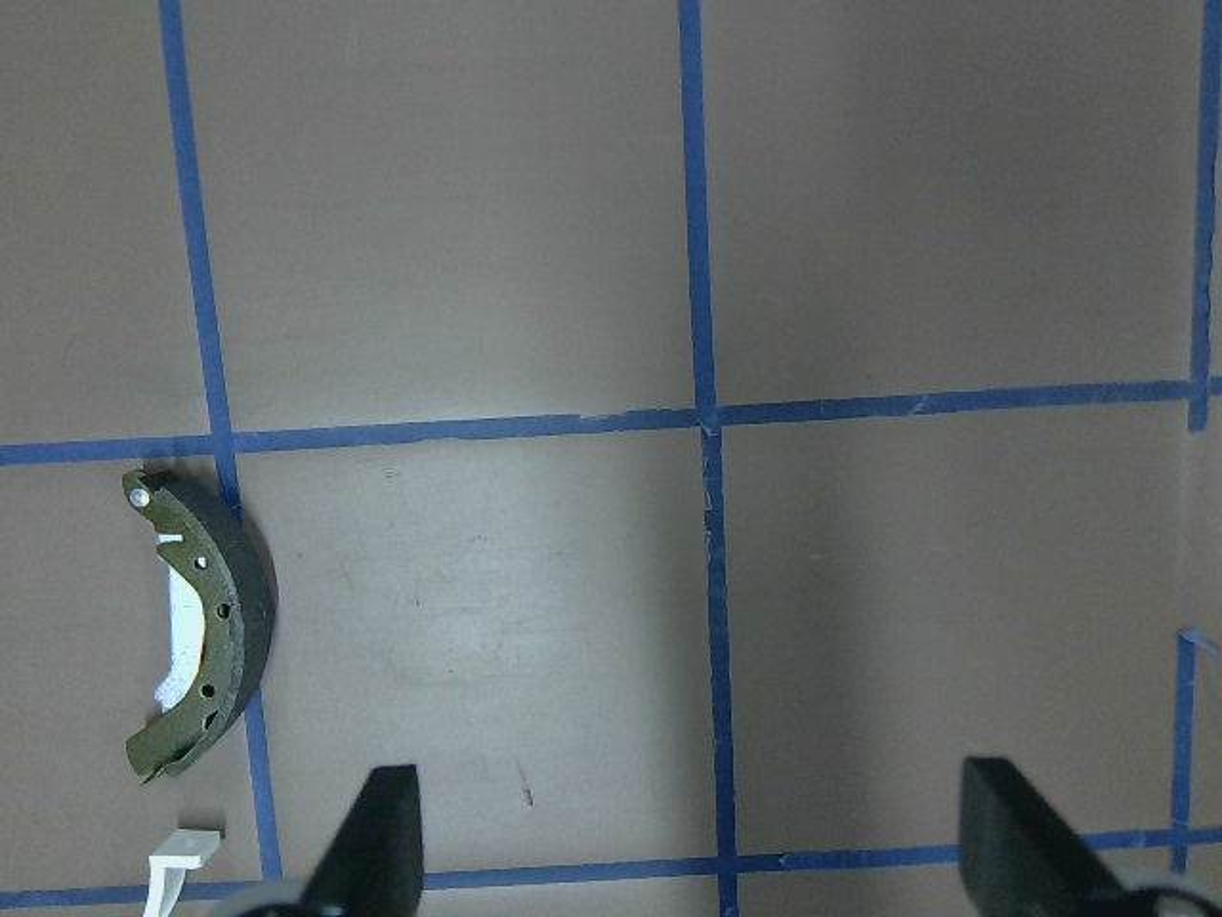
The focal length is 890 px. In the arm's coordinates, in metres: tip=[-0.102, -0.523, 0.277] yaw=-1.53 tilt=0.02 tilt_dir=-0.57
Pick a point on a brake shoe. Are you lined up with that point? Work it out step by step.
Brake shoe: pixel (233, 635)
Spot straight below the gripper: (638, 522)
Offset right in the picture ~ -0.198 m
Offset up in the picture ~ -0.048 m
Picture right, in the arm's axes = (cos(yaw), sin(yaw)) = (cos(-1.53), sin(-1.53)) = (0.041, -0.999)
Picture up, in the arm's axes = (-sin(yaw), cos(yaw)) = (0.999, 0.041)
Move = offset right * picture right + offset up * picture up = -0.198 * (0.041, -0.999) + (-0.048) * (0.999, 0.041) = (-0.056, 0.196) m
Goal = tip + move = (-0.102, -0.523) + (-0.056, 0.196) = (-0.158, -0.327) m
Length of the move = sqrt((-0.056)**2 + 0.196**2) = 0.204 m
Lined up (within 0.02 m)? 0.204 >= 0.02, so no
